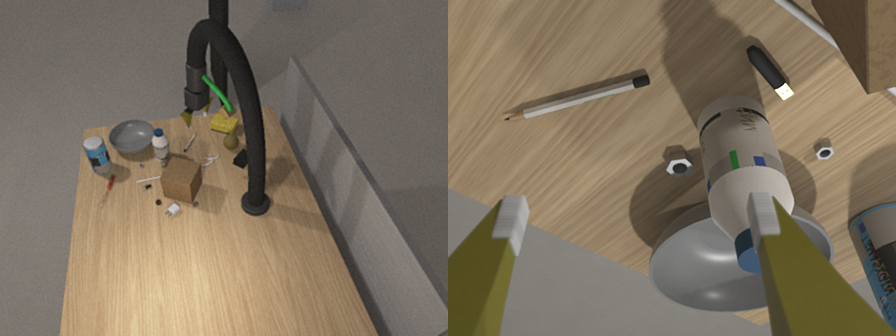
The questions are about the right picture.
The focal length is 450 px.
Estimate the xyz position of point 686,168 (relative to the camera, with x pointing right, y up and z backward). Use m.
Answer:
(0.012, -0.001, -0.369)

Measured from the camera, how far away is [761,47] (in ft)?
1.00

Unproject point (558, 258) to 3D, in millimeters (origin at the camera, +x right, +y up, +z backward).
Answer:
(-430, -345, -1704)

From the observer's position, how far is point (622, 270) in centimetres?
178.2

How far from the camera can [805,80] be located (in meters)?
0.33

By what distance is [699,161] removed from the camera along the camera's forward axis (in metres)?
0.38

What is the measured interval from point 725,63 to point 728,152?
6.5cm

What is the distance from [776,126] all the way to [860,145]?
76 millimetres

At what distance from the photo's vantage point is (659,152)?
0.37m

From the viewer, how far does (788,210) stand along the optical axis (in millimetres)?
278

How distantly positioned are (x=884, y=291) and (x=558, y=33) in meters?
0.33

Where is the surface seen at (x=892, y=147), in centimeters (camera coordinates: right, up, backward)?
(18.1, 1.7, -37.8)

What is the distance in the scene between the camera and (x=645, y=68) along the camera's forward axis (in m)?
0.31

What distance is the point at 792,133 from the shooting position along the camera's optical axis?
0.36m

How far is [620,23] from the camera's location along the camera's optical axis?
28.5cm
